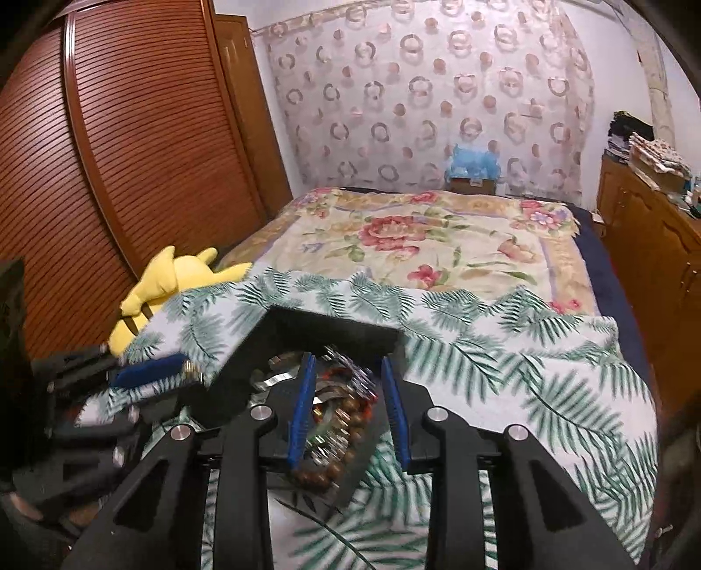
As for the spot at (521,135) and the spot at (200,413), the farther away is the spot at (521,135).
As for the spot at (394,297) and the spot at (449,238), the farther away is the spot at (449,238).
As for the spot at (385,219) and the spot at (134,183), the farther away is the spot at (385,219).
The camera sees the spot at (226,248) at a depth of 1.051 m.
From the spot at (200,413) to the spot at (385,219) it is 1.046 m.
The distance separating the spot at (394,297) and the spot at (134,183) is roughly 0.956 m.
